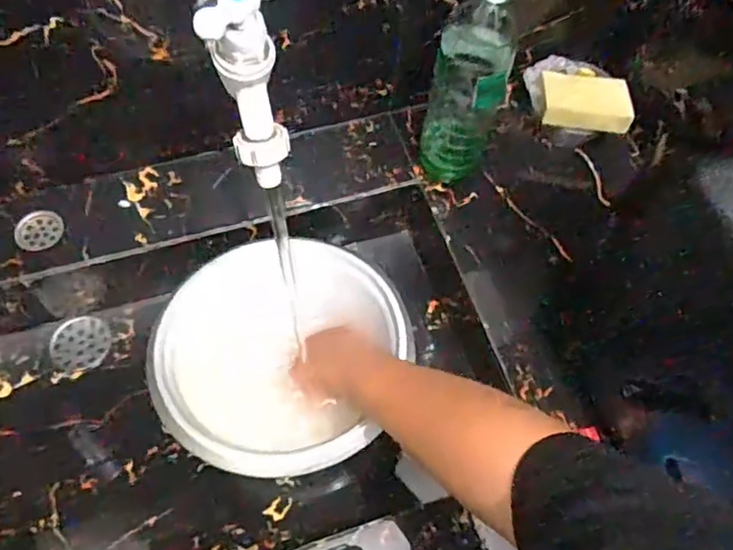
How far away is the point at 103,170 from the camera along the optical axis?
69.2 centimetres

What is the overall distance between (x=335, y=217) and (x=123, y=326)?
29.7 cm

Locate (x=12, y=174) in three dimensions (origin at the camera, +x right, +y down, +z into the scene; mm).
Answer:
(-387, -110, 655)

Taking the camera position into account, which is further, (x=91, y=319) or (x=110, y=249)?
(x=91, y=319)

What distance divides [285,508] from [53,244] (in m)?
0.38

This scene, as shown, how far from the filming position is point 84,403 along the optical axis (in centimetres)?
68.9

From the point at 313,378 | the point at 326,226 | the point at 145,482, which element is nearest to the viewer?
the point at 313,378

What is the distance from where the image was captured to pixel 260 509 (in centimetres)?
62.5

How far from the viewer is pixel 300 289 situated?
25.19 inches

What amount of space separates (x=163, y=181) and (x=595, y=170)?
523 mm

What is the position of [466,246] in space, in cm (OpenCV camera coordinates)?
(11.6, -3.3, 70.3)

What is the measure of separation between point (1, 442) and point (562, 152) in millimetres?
737

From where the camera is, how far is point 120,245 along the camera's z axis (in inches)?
26.51

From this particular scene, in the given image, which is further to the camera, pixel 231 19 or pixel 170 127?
pixel 170 127

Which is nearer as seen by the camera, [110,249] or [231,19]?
[231,19]

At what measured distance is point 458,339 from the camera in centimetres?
74.3

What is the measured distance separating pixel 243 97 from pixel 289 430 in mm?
349

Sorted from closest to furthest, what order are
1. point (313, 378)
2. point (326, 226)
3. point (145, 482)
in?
point (313, 378) < point (145, 482) < point (326, 226)

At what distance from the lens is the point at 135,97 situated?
679 millimetres

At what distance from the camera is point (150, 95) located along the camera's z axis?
0.68 metres

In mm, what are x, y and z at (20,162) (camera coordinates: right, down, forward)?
(-378, -123, 654)

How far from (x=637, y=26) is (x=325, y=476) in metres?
0.63

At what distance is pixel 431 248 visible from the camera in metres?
0.80
